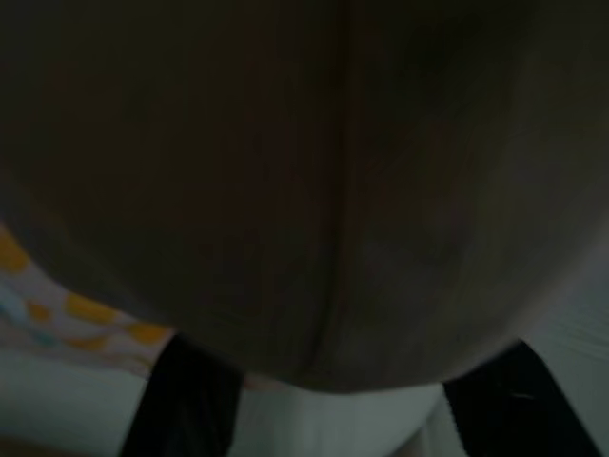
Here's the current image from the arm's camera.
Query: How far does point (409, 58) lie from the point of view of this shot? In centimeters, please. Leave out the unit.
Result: 7.6
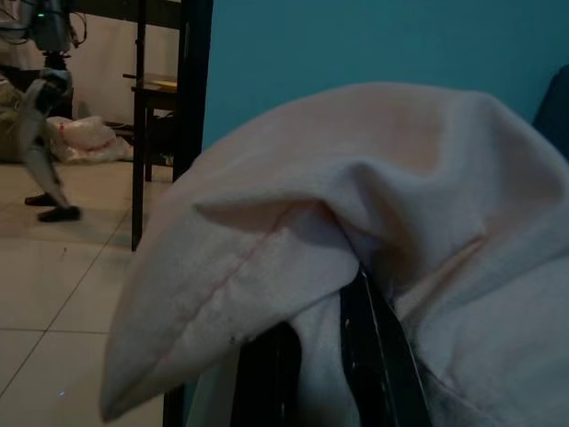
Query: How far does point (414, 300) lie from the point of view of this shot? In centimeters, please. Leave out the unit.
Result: 8.1
